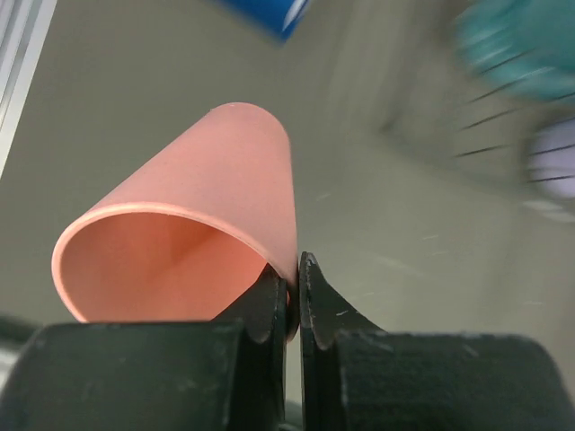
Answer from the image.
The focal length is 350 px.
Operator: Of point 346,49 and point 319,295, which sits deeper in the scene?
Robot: point 346,49
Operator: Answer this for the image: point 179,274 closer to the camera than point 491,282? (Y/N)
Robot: Y
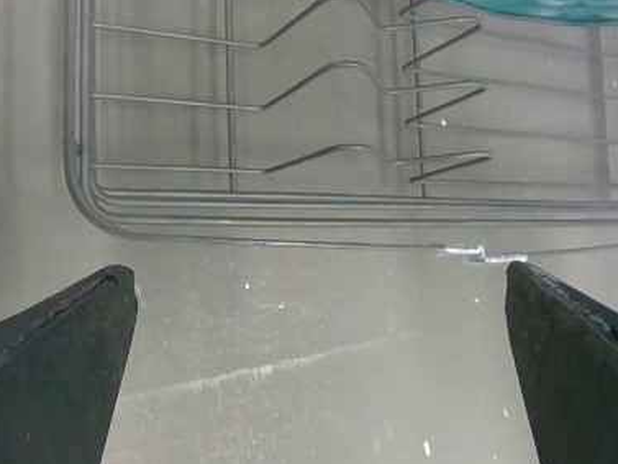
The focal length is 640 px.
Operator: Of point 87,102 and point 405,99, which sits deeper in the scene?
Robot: point 405,99
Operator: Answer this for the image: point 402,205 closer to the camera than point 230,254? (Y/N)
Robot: N
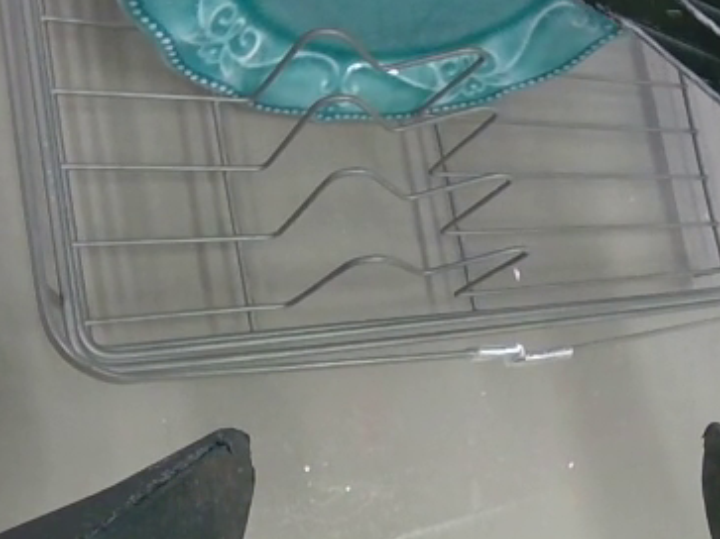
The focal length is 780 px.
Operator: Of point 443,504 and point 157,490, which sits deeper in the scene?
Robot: point 443,504
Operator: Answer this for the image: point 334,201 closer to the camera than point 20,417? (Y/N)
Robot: N
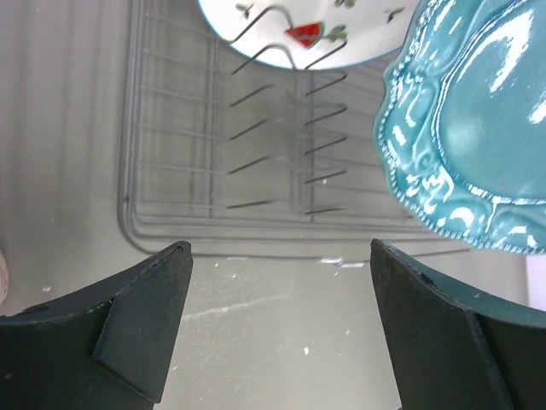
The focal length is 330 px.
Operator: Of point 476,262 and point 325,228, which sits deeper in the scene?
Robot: point 476,262
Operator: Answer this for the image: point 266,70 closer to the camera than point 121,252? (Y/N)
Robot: N
